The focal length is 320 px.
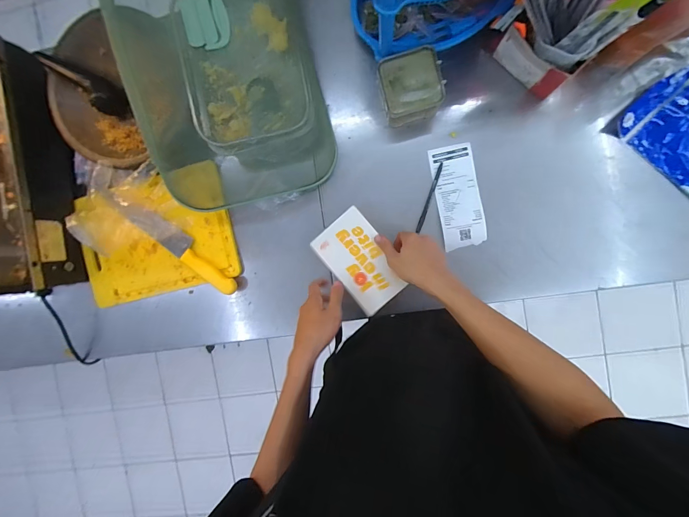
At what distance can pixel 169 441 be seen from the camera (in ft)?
5.242

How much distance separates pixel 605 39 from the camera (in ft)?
1.473

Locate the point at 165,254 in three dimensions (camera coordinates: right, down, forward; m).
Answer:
(-0.374, -0.008, 0.674)

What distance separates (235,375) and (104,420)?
67.6 centimetres

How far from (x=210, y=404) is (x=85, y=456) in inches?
26.34

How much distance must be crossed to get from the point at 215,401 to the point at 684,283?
2.136 meters

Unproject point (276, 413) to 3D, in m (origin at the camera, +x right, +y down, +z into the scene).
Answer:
(-0.099, 0.223, 0.466)

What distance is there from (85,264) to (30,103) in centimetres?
31.8

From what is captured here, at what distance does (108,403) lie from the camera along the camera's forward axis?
1.582m

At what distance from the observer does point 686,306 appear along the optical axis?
1.341m

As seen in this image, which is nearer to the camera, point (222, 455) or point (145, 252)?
point (145, 252)

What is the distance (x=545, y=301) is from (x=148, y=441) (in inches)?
78.70

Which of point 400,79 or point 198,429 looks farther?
point 198,429

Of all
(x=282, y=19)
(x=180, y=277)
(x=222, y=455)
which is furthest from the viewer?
(x=222, y=455)

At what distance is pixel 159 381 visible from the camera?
62.10 inches

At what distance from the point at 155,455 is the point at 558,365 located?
1.890m

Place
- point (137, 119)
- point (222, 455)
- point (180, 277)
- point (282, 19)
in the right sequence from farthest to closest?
point (222, 455)
point (180, 277)
point (282, 19)
point (137, 119)

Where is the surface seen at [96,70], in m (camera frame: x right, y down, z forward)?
(-0.499, -0.377, 0.648)

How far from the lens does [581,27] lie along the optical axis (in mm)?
428

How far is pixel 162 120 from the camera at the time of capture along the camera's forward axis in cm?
58.8

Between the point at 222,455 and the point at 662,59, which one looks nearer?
the point at 662,59

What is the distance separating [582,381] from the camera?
0.373 m

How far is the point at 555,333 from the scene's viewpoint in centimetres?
144.2
